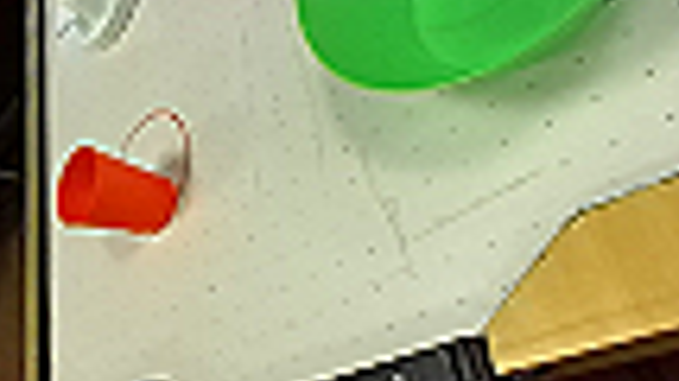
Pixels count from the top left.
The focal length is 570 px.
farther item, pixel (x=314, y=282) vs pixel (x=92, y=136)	pixel (x=92, y=136)
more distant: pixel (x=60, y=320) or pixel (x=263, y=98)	pixel (x=60, y=320)
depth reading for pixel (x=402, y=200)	36.9 centimeters
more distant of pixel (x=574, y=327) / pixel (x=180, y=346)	pixel (x=180, y=346)
